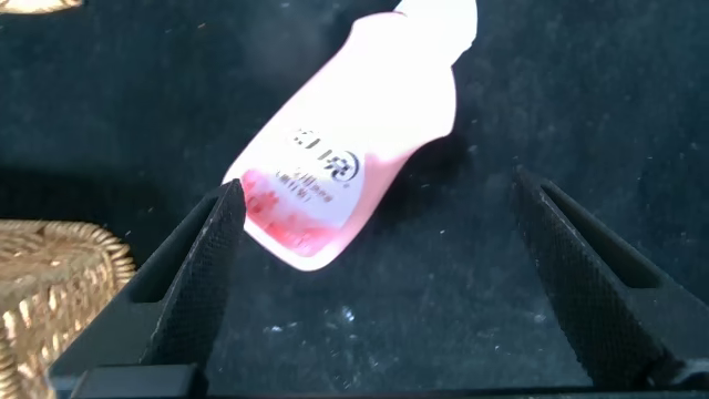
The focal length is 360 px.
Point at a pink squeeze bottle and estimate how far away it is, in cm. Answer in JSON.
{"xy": [316, 167], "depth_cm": 13.0}
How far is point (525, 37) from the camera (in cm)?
14.2
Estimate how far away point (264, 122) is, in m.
0.156
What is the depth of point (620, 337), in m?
0.074
